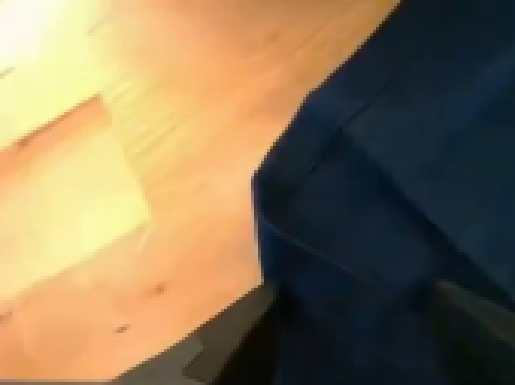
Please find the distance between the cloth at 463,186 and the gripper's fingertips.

~4.1cm

